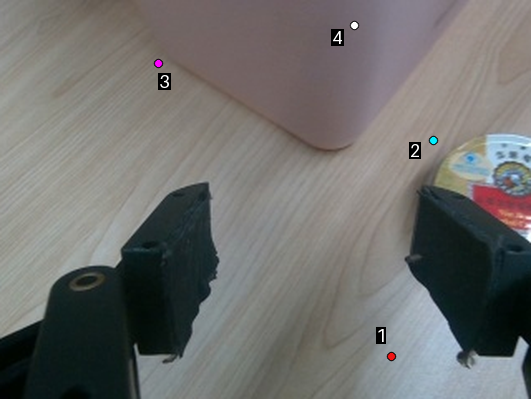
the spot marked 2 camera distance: 191mm
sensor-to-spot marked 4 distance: 120mm
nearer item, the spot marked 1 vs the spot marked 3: The spot marked 1
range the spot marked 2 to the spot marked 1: 113mm
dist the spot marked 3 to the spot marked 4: 156mm
